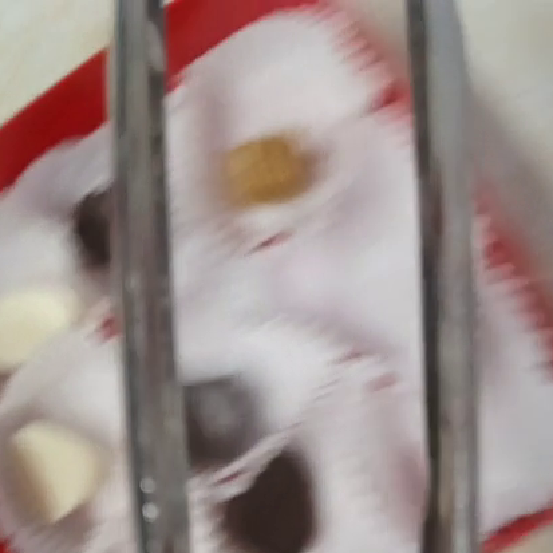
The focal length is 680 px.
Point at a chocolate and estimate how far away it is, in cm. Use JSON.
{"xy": [268, 518], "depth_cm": 20.4}
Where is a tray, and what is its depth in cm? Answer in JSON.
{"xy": [71, 107], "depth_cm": 20.8}
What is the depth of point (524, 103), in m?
0.227
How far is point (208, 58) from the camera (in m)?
0.224
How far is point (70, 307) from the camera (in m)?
0.227
